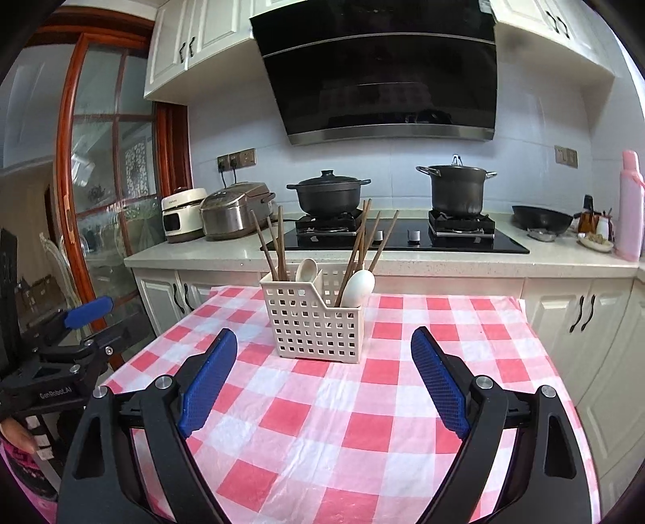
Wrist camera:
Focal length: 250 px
- the point at (247,69) further than 200 centimetres from cam
Reply YES or NO.
- NO.
- how far away is the point at (265,179) from the camera in this shot
Report lengths in cm.
- Looks like 121.9 centimetres.
- Can you tell how far the point at (304,100) is from the camera, in cm?
- Approximately 84.9 centimetres.
- The point at (170,290) closer than 60 centimetres to the lens? Reply YES or NO.
- NO.
